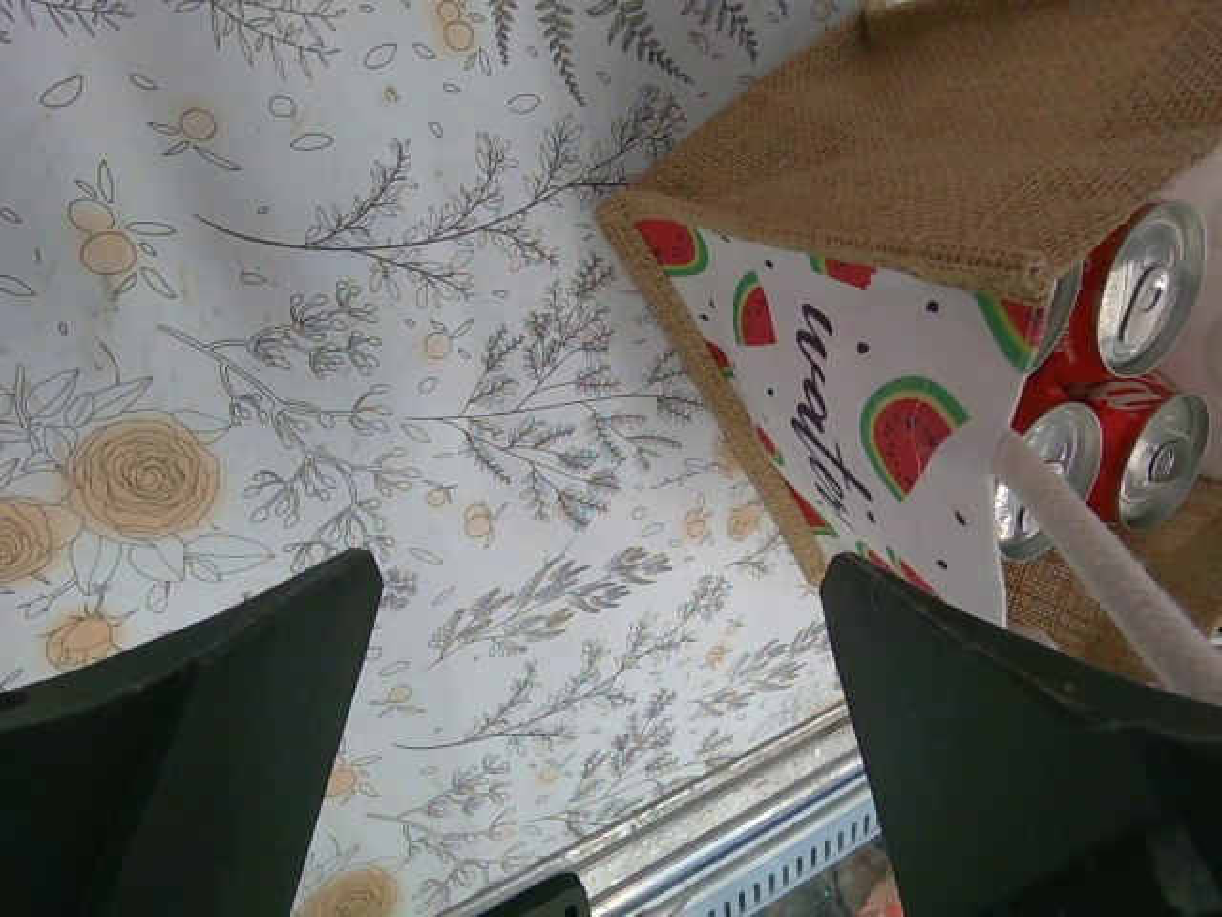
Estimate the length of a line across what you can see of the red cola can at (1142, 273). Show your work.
Physical span ≈ 5.5 cm
Opposite edges: (1102, 379), (1171, 201)
Span in the image = √((1171 − 1102)² + (379 − 201)²) = 191 px
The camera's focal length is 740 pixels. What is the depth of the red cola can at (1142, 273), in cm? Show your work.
Depth = focal length × physical span ÷ span in the image = 740 × 5.5 ÷ 191 = 21.3 cm
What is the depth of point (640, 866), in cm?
38.8
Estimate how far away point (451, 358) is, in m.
0.251
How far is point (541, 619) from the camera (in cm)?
30.5
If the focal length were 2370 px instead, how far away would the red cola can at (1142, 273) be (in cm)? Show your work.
Depth = focal length × physical span ÷ span in the image = 2370 × 5.5 ÷ 191 = 68.2 cm
